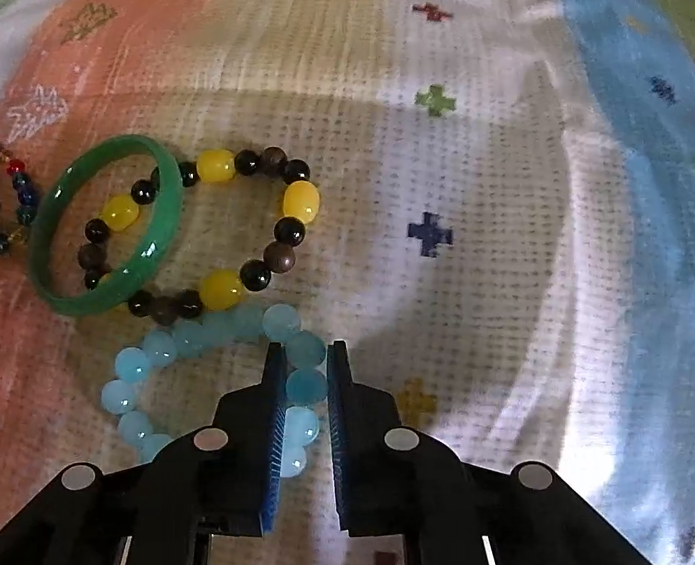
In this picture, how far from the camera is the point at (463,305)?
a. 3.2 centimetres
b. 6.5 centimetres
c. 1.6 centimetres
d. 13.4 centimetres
d
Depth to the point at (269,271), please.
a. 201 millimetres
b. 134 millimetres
b
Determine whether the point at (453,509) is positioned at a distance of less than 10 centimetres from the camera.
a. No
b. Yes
b
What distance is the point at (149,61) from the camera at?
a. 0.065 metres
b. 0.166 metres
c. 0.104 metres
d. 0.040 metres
b
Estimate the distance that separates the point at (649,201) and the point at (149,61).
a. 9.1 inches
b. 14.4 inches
a
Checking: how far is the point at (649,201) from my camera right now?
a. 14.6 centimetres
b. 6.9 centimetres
a
